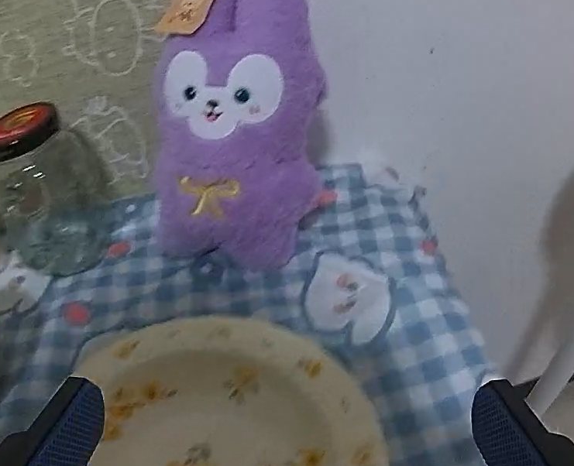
Q: Depth of the yellow-flowered plate at column 229, row 464 from the viewer? [cm] Answer in a sentence.
A: It's about 25.0 cm away.
Q: Depth of pixel column 270, row 198 from the viewer? [cm] Answer in a sentence.
A: It's about 34.2 cm away.
Q: Depth of pixel column 468, row 219 from the viewer? [cm] Answer in a sentence.
A: It's about 56.5 cm away.
